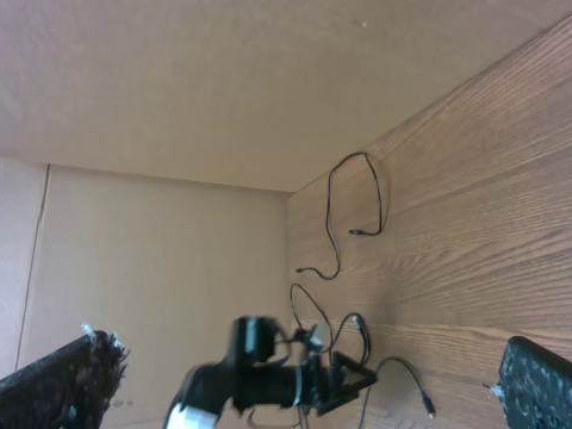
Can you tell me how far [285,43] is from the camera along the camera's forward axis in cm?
51.7

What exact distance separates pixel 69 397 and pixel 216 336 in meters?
1.059

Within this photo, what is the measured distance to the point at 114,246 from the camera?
103.9cm

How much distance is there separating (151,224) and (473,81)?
862mm

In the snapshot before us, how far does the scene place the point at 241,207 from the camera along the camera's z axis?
119.1cm

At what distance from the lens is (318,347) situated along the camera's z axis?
0.624 meters

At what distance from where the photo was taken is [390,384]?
71.9 cm

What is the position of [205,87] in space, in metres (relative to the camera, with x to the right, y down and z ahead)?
(-0.127, -0.204, 0.630)

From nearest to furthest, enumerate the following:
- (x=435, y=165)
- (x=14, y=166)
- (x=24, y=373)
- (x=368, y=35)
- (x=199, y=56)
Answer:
(x=24, y=373), (x=368, y=35), (x=199, y=56), (x=435, y=165), (x=14, y=166)

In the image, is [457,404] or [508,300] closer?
[508,300]

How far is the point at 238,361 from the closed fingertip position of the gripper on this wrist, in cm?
51.8

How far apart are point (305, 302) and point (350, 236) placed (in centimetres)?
29.5

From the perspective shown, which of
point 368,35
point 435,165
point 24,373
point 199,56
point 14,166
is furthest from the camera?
point 14,166

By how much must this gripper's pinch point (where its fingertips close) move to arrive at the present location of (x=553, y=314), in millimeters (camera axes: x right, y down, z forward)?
(318, 86, 349)

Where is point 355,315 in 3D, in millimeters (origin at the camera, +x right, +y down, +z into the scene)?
(155, 221, 843)

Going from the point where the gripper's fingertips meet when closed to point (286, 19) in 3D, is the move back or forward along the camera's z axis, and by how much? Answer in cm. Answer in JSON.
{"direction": "forward", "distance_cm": 37.7}

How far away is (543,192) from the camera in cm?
46.4

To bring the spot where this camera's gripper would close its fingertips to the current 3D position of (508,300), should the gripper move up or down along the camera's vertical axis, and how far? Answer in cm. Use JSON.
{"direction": "down", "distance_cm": 8.3}

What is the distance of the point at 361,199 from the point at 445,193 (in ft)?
0.823

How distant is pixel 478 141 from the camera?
565 mm

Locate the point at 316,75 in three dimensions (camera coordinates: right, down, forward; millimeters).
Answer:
(48, -212, 588)

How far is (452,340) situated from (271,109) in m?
0.491

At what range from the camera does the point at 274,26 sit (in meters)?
0.484

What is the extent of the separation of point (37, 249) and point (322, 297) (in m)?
0.704

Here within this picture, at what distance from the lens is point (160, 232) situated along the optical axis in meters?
1.089

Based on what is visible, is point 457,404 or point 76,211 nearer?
point 457,404

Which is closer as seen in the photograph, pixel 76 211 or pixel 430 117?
pixel 430 117
